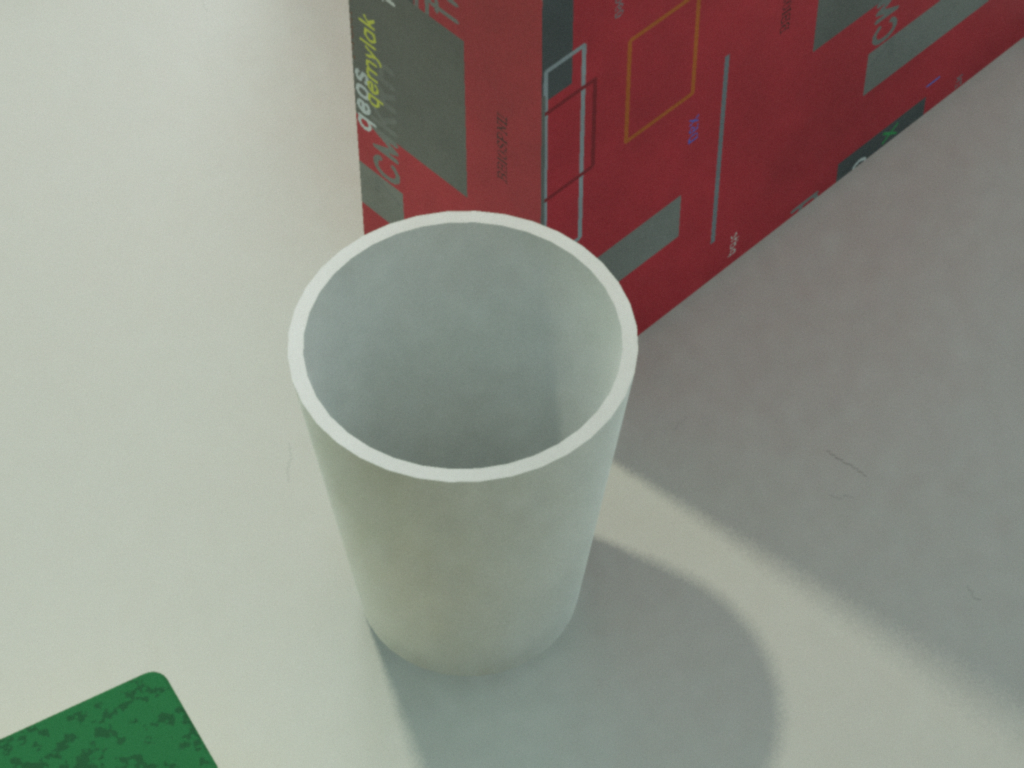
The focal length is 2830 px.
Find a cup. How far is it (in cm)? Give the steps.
Location: (464, 391)
Opposite edges: (387, 646), (496, 214)
Size in the image = √((496 - 387)² + (646 - 214)²) = 446 px
Real size ≈ 9.9 cm
Depth = focal length · real size / size in the image = 2830 · 9.9 / 446 = 62.8 cm
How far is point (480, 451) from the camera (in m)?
0.621
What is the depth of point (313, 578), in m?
0.622
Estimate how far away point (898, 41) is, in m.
0.673
